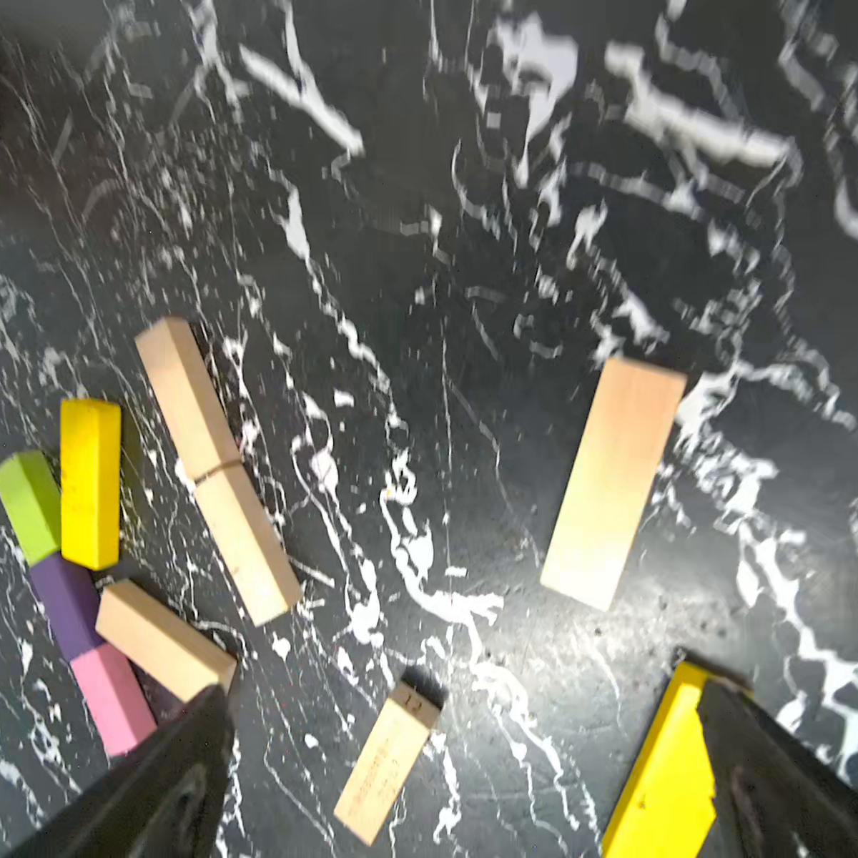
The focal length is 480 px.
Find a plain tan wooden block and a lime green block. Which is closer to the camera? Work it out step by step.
Plain tan wooden block: at (636, 400), depth ≈ 17.8 cm
Lime green block: at (26, 487), depth ≈ 29.8 cm
Depths: 17.8 < 29.8
Closer to the camera: plain tan wooden block
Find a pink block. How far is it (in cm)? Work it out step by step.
Location: (107, 681)
Opposite edges: (89, 709), (140, 687)
Size in the image = sqrt((140 - 89)^2 + (709 - 687)^2) = 56 px
Real size ≈ 3.5 cm
Depth = focal length * real size / size in the image = 480 * 3.5 / 56 = 30.0 cm
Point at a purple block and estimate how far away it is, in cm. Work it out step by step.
Location: (64, 588)
Opposite edges: (50, 555), (91, 649)
Size in the image = sqrt((91 - 50)^2 + (649 - 555)^2) = 103 px
Real size ≈ 6.0 cm
Depth = focal length * real size / size in the image = 480 * 6.0 / 103 = 28.0 cm
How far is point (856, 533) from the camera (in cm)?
17.4
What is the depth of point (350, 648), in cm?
25.2
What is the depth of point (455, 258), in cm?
20.9
